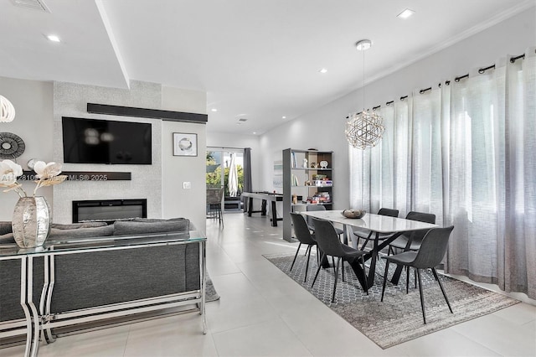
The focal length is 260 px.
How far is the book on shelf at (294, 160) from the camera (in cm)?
549.2
